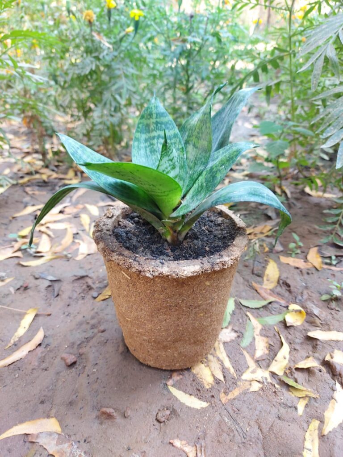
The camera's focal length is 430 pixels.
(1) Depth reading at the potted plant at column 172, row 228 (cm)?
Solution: 32.3
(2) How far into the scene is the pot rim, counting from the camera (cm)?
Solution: 29.4
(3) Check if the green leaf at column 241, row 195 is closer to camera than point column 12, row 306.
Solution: yes
